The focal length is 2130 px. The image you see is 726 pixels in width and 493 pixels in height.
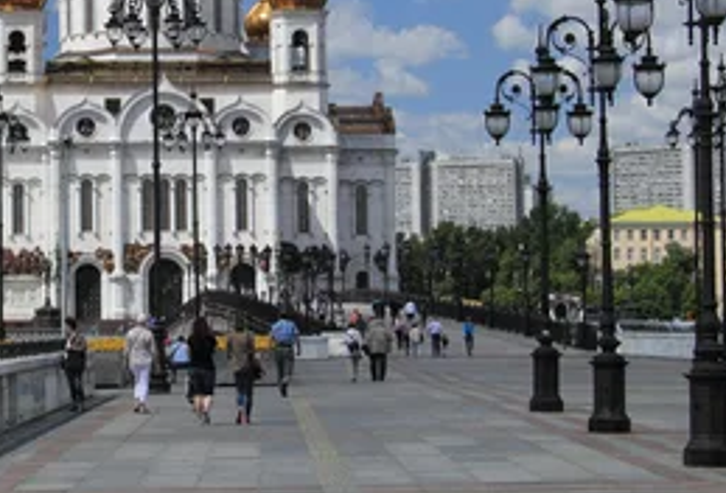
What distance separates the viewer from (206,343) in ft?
105

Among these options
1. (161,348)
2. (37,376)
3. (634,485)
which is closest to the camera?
(634,485)

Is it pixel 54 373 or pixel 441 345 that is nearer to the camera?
pixel 54 373

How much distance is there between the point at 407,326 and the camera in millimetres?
70531

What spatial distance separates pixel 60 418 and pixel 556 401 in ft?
25.0

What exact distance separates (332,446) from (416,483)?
5.29m

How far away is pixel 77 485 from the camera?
20.7 meters

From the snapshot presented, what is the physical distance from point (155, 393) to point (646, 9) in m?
18.0

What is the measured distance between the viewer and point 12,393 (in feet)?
99.2

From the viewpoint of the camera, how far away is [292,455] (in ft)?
80.8

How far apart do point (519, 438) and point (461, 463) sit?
13.6 ft

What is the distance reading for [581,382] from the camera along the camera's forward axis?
1822 inches

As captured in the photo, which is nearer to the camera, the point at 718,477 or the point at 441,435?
the point at 718,477

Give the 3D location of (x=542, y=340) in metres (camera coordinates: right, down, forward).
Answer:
(2.70, 1.41, 32.66)

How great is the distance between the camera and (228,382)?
46.4 metres

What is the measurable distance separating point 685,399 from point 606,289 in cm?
628

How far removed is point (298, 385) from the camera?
1799 inches

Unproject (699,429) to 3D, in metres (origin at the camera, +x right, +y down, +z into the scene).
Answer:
(3.43, 1.87, 22.32)

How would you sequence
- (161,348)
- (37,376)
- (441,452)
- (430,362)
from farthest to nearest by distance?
(430,362), (161,348), (37,376), (441,452)

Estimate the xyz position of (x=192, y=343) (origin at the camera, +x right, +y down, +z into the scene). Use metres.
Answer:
(-2.56, 1.45, 31.94)

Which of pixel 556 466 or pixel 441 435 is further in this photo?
pixel 441 435

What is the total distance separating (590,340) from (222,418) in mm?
38567

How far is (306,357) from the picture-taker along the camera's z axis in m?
66.8
